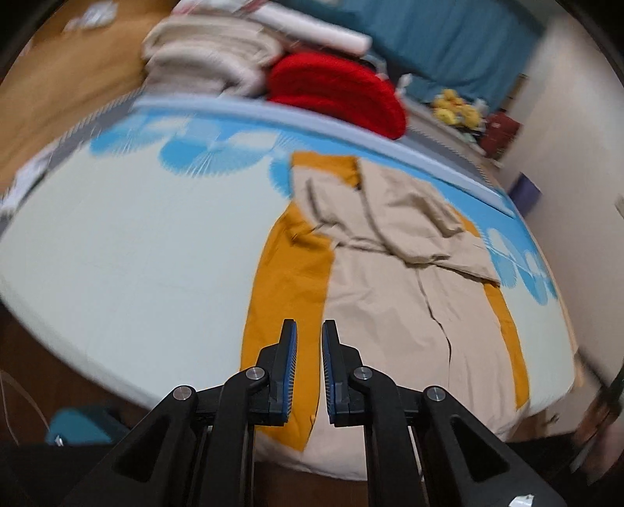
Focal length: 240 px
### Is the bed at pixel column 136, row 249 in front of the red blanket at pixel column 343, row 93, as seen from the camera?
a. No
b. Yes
b.

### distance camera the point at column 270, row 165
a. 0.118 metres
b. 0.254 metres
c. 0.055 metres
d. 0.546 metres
d.

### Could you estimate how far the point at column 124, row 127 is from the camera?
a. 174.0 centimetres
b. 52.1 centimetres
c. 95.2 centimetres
b.

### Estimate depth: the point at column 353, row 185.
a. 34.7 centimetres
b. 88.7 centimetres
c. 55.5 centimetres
c.

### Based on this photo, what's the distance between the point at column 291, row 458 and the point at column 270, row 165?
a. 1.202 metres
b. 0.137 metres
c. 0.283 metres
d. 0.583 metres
d.

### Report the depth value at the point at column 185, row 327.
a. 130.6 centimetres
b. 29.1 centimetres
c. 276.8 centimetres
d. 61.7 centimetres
b.

